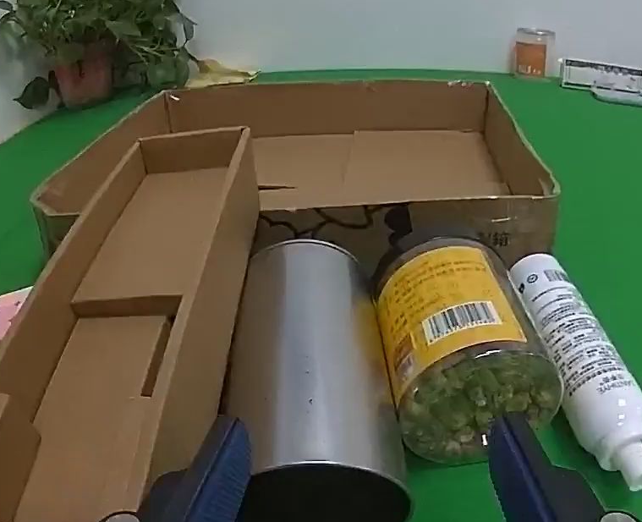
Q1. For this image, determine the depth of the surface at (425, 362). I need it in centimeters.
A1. 24.7 cm

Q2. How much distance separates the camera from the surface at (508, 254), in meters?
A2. 0.362 m

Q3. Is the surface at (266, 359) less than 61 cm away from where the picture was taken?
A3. yes

